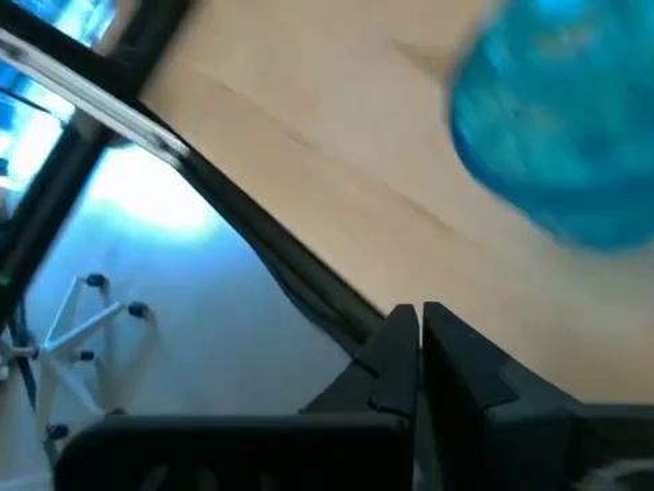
Report the depth value at the surface at (154, 64). Report lengths in mm. No need to be exact. Say it as you would aloud. Answer: Four hundred seventeen millimetres.
I want the one farther from the camera, the surface at (534, 164) or the surface at (199, 228). Answer: The surface at (199, 228).
Which one is closer up, the surface at (650, 383) or the surface at (213, 145)? Answer: The surface at (650, 383).
I'm trying to tell which is farther from the camera, the surface at (211, 143) or the surface at (636, 60). Answer: The surface at (211, 143).
distance the surface at (213, 145) and the surface at (534, 164)
Report lengths in mm. No need to be exact. Say it as you would aloud. Answer: Two hundred seventy-one millimetres.
